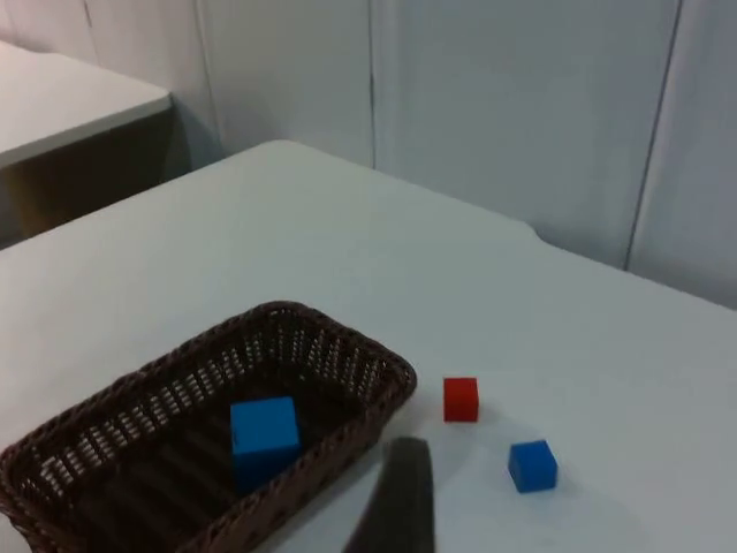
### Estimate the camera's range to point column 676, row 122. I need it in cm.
71.3

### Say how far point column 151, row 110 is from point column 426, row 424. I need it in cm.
92.7

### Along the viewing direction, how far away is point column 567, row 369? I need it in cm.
66.6

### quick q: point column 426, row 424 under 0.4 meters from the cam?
no

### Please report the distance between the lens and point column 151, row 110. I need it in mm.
1288

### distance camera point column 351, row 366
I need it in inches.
24.1

